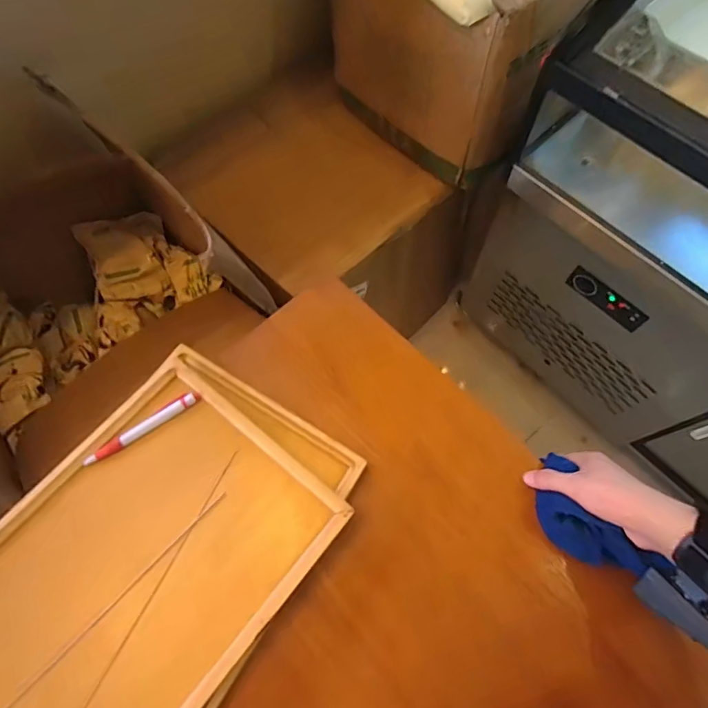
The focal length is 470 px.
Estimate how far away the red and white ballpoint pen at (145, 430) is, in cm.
48.8
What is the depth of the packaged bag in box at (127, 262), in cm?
94.1
